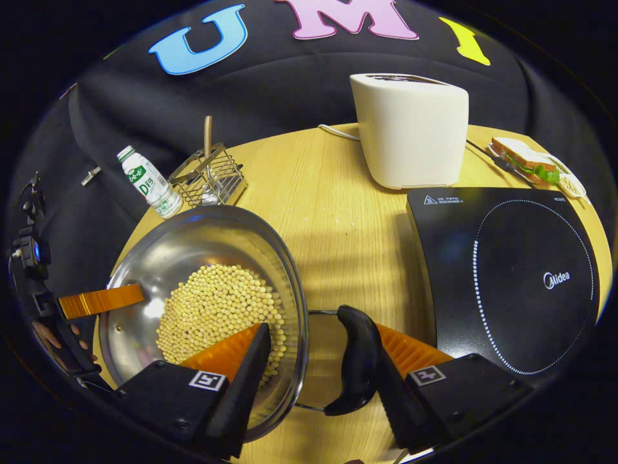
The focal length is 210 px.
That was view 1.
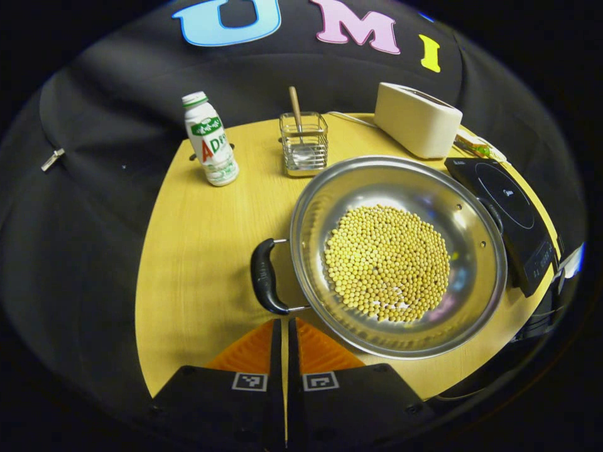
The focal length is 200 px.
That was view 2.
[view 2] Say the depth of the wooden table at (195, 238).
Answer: 26.8 cm
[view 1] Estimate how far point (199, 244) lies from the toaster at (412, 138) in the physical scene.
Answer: 30.2 cm
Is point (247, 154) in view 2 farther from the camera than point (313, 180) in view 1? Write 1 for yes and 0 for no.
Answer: 1
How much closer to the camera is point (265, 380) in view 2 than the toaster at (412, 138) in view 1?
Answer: 14.5 cm
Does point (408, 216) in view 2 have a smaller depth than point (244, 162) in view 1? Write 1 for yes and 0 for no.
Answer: 1
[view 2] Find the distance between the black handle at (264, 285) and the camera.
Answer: 14.8 cm
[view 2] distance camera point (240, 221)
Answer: 29.1 cm
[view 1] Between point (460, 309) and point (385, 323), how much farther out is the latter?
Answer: 6.0 cm
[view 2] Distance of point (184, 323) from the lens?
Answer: 18.6 cm
